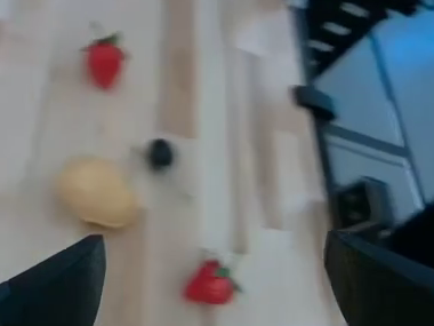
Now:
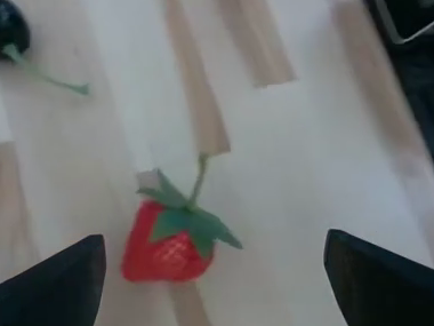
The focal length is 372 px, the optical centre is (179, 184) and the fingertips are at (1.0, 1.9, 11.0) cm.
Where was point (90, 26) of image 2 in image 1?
[200, 170]
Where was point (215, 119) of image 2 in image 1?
[243, 235]
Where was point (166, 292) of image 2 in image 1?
[199, 312]
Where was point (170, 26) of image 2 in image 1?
[233, 184]
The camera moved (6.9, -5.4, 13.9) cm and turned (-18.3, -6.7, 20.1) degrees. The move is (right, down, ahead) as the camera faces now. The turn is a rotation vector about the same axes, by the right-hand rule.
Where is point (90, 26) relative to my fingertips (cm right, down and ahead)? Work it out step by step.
Same point in image 1: (200, 170)
Lens distortion: small
With the camera's turn undone = (200, 170) rotated by (18.3, 6.7, -20.1) degrees = (218, 31)
Parallax in x = 218 − 90 = 128 px
Pixels from centre = 218 − 179 = 39 px
Depth = (focal length × move right − pixels from centre × move ahead) ÷ parallax = (372 × 6.9 − 39 × 13.9) ÷ 128 = (2566.8 − 542.1) ÷ 128 = 2024.7 ÷ 128 = 15.8 cm
Right of the camera = (x − centre x) × depth ÷ focal length = (90 − 179) × 15.8 ÷ 372 = -3.8 cm
Down from the camera = (y − centre y) × depth ÷ focal length = (26 − 184) × 15.8 ÷ 372 = -6.7 cm
From the fingertips = (right, down, depth) − fingertips = (-3.8, -6.7, 15.8) − (1.0, 1.9, 11.0) = (-4.8, -8.6, 4.8) cm
If I closed now, would that point be between the fingertips? no
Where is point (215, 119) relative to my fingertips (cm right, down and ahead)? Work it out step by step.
Same point in image 1: (243, 235)
Lens distortion: small
With the camera's turn undone = (243, 235) rotated by (18.3, 6.7, -20.1) degrees = (283, 83)
Parallax in x = 283 − 215 = 68 px
Pixels from centre = 283 − 179 = 104 px
Depth = (focal length × move right − pixels from centre × move ahead) ÷ parallax = (372 × 6.9 − 104 × 13.9) ÷ 68 = (2566.8 − 1445.6) ÷ 68 = 1121.2 ÷ 68 = 16.5 cm
Right of the camera = (x − centre x) × depth ÷ focal length = (215 − 179) × 16.5 ÷ 372 = 1.6 cm
Down from the camera = (y − centre y) × depth ÷ focal length = (119 − 184) × 16.5 ÷ 372 = -2.9 cm
From the fingertips = (right, down, depth) − fingertips = (1.6, -2.9, 16.5) − (1.0, 1.9, 11.0) = (0.6, -4.8, 5.5) cm
If I closed now, would that point be between the fingertips? no
